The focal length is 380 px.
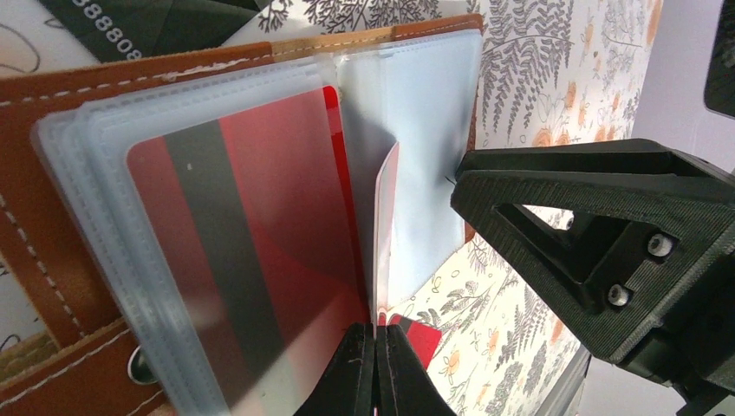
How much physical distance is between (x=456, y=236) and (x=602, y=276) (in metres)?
0.061

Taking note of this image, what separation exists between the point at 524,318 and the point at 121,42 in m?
0.321

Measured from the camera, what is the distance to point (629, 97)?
398 mm

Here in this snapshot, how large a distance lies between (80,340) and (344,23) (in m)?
0.097

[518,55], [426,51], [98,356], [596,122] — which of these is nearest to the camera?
[98,356]

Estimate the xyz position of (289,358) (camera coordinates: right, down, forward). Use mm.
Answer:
(-21, 39, 97)

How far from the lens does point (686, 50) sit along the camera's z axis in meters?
0.461

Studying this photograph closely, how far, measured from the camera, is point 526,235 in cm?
14.5

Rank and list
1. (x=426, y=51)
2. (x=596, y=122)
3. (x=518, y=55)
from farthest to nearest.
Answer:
(x=596, y=122), (x=518, y=55), (x=426, y=51)

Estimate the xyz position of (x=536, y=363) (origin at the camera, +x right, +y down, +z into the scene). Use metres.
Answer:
(0.171, 0.160, 0.380)

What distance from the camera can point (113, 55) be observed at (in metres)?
0.070

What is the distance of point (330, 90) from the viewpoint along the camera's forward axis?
3.61 inches

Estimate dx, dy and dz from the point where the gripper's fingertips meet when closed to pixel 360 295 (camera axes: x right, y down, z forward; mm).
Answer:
(-4, -6, 24)

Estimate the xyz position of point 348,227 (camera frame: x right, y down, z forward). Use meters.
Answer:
(-0.006, 0.006, 0.107)

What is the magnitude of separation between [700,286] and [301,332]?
0.385 feet

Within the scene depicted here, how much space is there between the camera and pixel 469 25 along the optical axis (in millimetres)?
144

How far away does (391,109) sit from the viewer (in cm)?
11.5

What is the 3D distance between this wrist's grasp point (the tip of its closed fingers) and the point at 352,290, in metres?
0.023

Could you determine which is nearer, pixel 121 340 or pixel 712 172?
pixel 121 340

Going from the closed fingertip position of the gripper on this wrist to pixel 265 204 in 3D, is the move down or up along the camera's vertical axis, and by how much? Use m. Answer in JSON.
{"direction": "up", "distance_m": 0.035}

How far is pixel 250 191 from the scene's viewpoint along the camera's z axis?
7.6 cm

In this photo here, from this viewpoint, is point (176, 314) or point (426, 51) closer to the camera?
point (176, 314)

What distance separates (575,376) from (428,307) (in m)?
0.524

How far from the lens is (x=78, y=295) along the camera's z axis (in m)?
0.061

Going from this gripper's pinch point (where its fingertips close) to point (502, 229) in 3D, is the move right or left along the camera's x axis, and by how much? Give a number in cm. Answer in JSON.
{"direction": "right", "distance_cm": 4.7}

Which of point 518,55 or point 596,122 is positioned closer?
point 518,55
